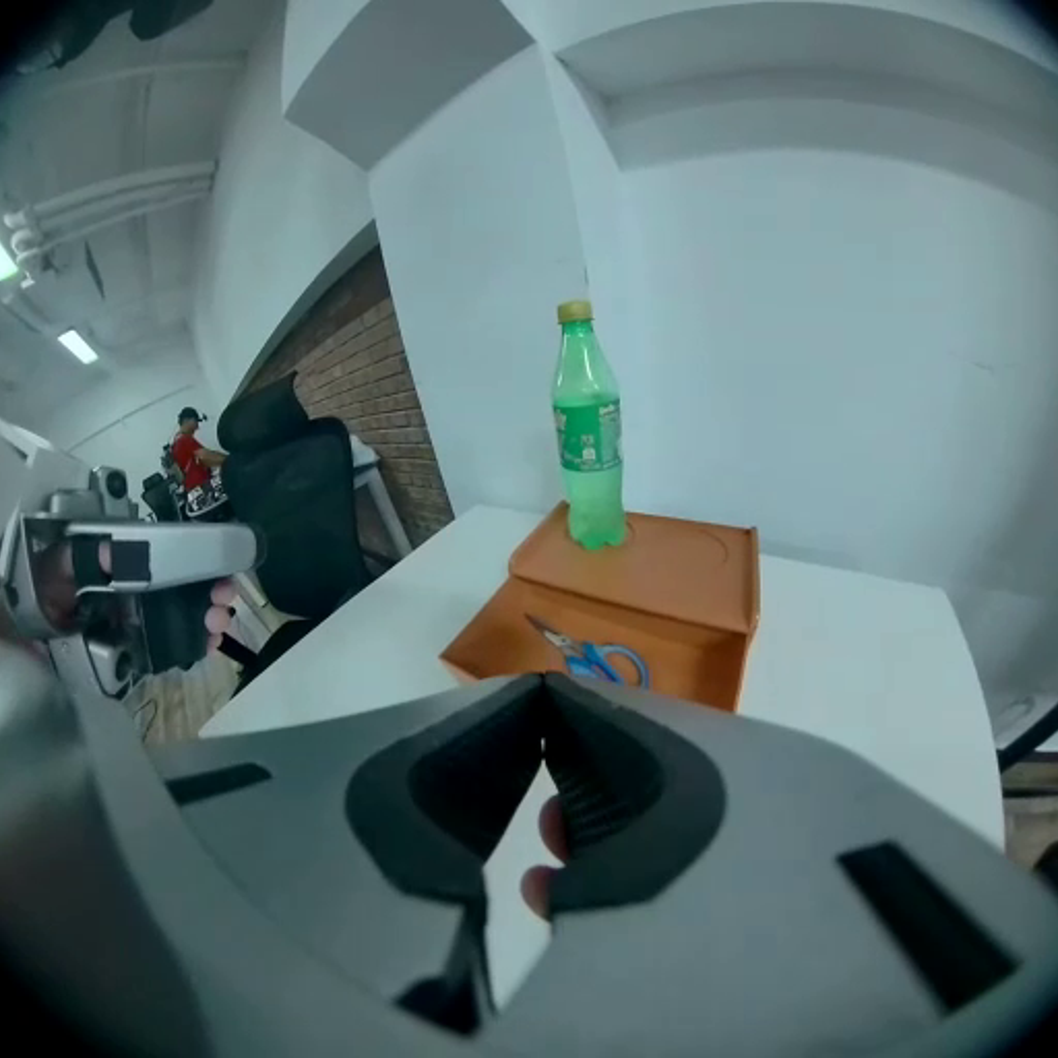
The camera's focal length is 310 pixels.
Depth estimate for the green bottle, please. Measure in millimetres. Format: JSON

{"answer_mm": 256}

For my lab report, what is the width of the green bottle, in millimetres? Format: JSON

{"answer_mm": 58}

